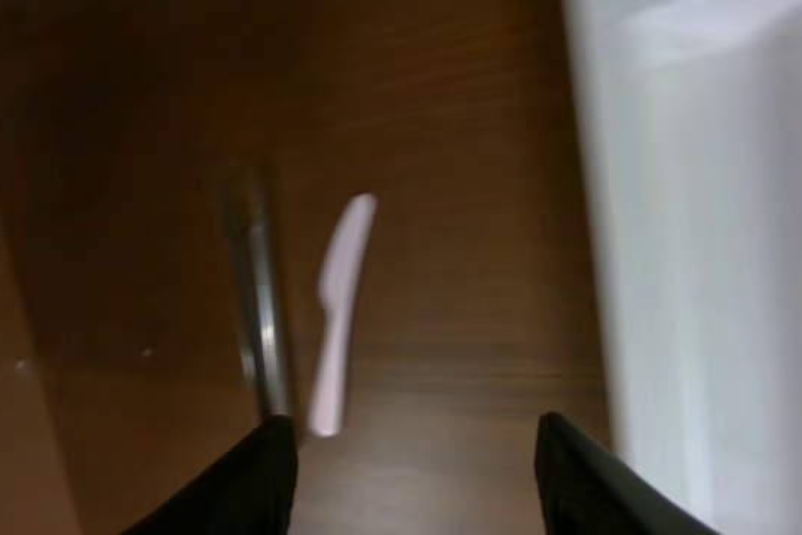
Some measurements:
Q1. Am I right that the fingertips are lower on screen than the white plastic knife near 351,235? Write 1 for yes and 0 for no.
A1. 1

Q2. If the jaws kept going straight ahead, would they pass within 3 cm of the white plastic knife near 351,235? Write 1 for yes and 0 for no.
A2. 0

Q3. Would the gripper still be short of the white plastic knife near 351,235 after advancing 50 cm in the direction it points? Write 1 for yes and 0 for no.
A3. 0

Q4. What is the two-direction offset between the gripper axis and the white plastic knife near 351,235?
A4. left: 4.4 cm, then down: 4.5 cm

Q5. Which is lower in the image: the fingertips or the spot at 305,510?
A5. the spot at 305,510

